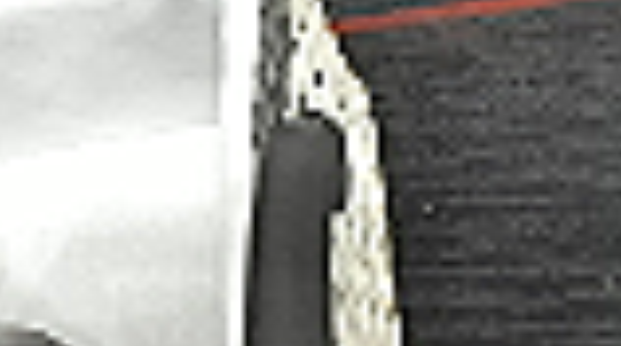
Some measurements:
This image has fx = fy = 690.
Query: Find the distance between the spot at (x=420, y=216) and the camera. Give it in cm. Number only.
Result: 32.4
Query: Give the depth of the spot at (x=381, y=82) relative to the camera. Give it in cm. Number only.
Result: 34.4
Query: Estimate depth: the spot at (x=554, y=184). Give it in cm. Number only.
Result: 31.4
